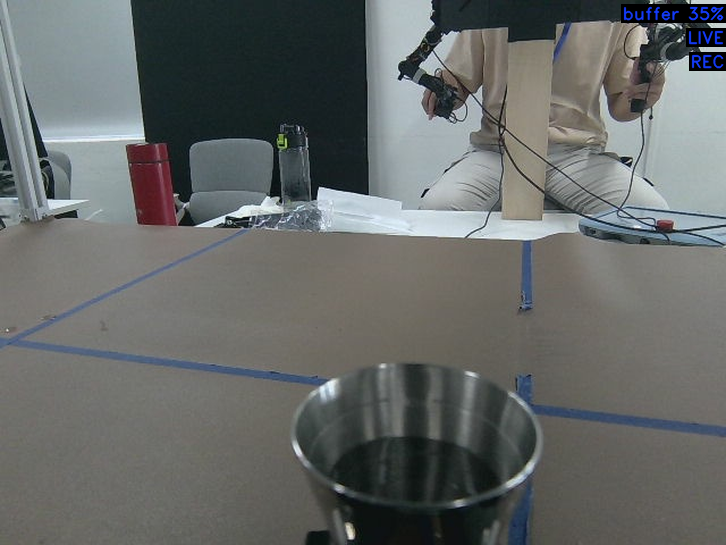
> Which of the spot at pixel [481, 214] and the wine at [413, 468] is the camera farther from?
The spot at pixel [481, 214]
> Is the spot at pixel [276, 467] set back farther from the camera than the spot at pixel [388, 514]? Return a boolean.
True
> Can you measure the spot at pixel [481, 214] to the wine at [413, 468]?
1.281 m
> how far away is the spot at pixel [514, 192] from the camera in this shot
1.237 m
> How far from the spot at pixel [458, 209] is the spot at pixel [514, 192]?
0.230 m
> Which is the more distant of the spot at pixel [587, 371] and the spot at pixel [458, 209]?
The spot at pixel [458, 209]
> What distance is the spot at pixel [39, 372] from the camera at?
0.378 m
